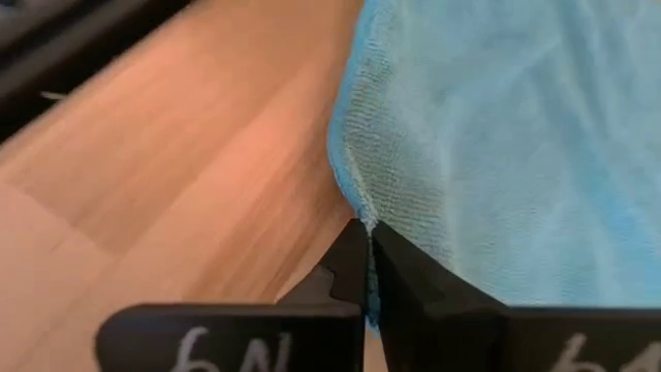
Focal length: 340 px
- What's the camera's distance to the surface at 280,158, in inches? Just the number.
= 5.0
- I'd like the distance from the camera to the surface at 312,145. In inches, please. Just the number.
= 5.3
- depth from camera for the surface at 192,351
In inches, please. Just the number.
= 1.4
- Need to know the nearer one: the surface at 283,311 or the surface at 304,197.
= surface at 283,311
